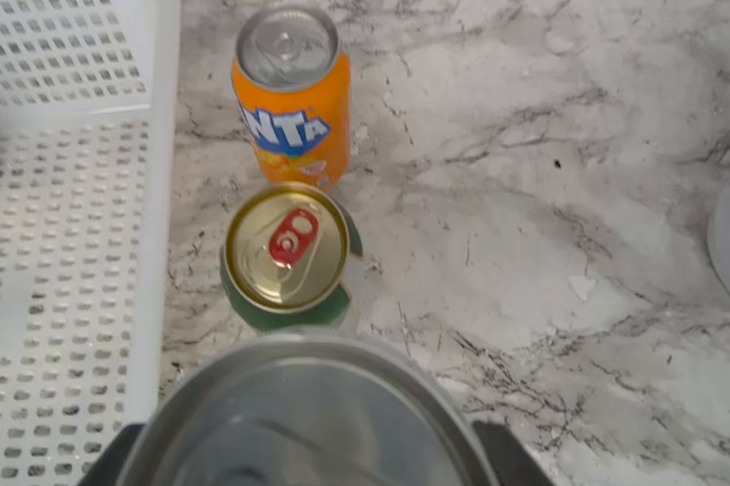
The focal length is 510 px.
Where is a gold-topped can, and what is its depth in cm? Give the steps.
Pixel: (293, 242)
Edge pixels: (221, 257), (361, 257)
Span in the image = 361 - 221 = 140 px
True span: about 6.0 cm
Depth = focal length * true span / span in the image = 510 * 6.0 / 140 = 21.9 cm
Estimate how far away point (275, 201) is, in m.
0.229
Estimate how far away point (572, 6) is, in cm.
40.0
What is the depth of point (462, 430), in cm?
7.7
